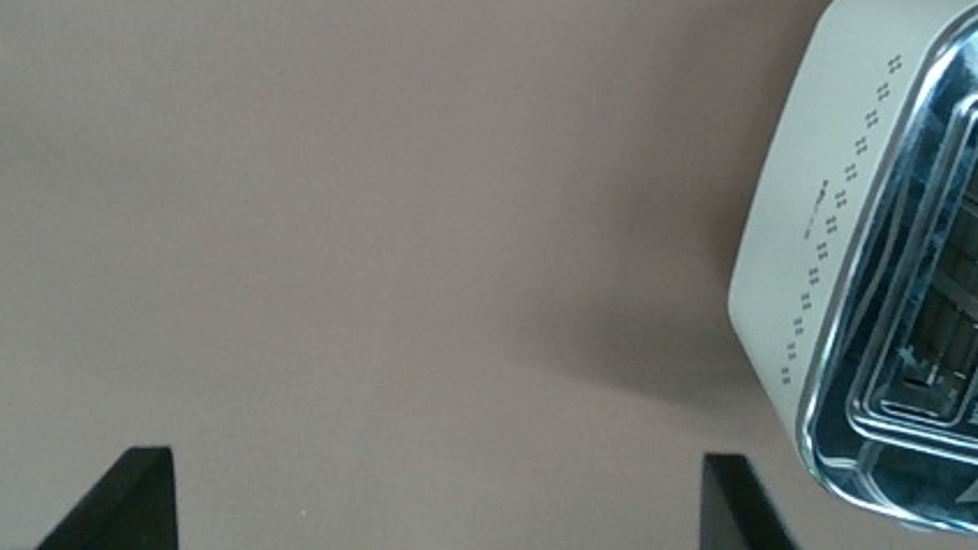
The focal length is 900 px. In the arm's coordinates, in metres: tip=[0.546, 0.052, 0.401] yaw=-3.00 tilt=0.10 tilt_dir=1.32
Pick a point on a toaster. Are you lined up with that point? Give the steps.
Toaster: pixel (974, 271)
Going straight down, the gripper lands at: (505, 112)
Offset right in the image ≈ 0.219 m
Offset up in the image ≈ -0.047 m
Image right, in the arm's axes = (cos(yaw), sin(yaw)) = (cos(-3.00), sin(-3.00)) = (-0.990, -0.141)
Image up, in the arm's axes = (-sin(yaw), cos(yaw)) = (0.141, -0.990)
Move = offset right × image right + offset up × image up = 0.219 × (-0.990, -0.141) + (-0.047) × (0.141, -0.990) = (-0.223, 0.016) m
Goal = tip + move = (0.546, 0.052) + (-0.223, 0.016) = (0.323, 0.068) m
Distance to move = √((-0.223)² + 0.016²) = 0.224 m
Lined up (within 0.02 m)? 0.224 ≥ 0.02, so no
